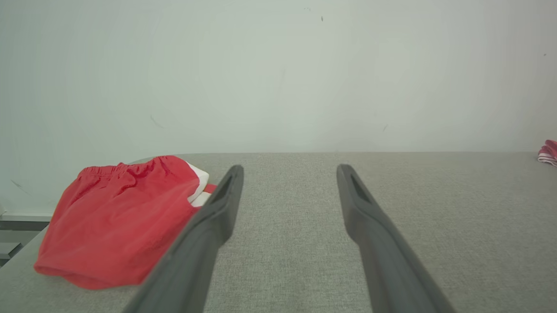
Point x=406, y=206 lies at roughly 0.28 m from the camera.
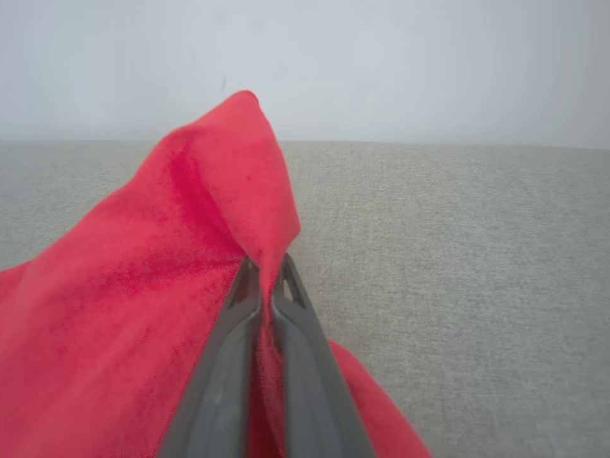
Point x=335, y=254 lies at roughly 0.19 m from the camera.
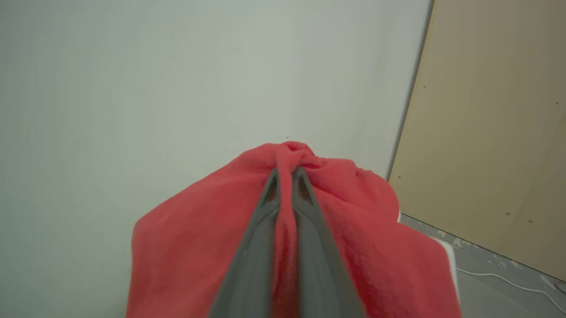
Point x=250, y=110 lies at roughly 0.49 m from the camera.
